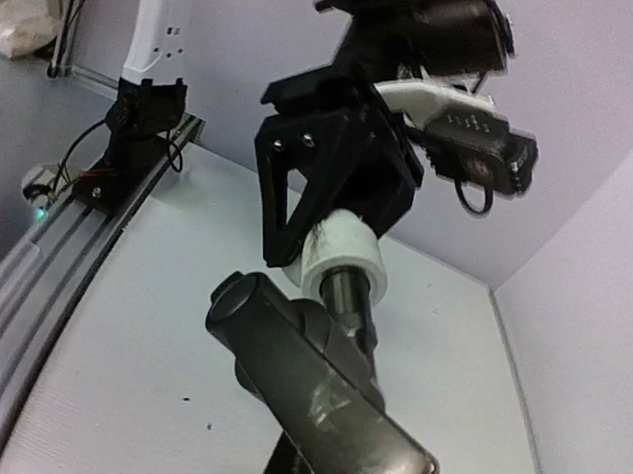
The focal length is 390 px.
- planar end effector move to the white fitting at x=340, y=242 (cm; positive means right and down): [0.8, -1.2]
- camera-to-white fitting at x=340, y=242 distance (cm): 16.7
